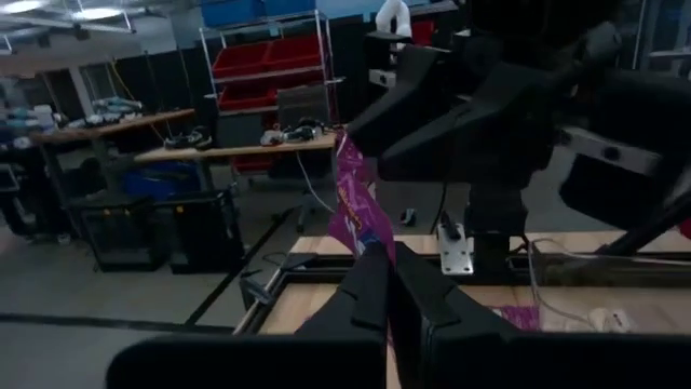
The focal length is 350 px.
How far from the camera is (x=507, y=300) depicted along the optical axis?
53.1cm

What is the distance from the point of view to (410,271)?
8.2 centimetres

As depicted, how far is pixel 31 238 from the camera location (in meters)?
3.17

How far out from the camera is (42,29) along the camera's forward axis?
3966 mm

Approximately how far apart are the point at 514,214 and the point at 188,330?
1.81 m

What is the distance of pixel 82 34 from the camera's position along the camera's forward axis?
4.01 meters

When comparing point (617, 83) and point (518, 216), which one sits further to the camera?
point (518, 216)

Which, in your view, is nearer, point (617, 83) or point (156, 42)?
point (617, 83)

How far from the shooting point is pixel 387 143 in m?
0.18

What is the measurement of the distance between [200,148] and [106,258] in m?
1.05

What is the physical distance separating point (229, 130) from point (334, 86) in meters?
1.07

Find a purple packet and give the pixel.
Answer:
(353,205)

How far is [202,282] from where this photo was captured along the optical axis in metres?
2.23

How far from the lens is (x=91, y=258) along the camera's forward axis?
273.6 cm

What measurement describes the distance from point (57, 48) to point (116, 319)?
3789mm

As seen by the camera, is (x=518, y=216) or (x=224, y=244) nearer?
(x=518, y=216)

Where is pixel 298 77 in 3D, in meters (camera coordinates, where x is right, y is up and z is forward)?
(-0.463, 1.130, 3.273)

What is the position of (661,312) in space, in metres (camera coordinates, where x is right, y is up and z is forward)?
(0.426, -0.156, 0.470)
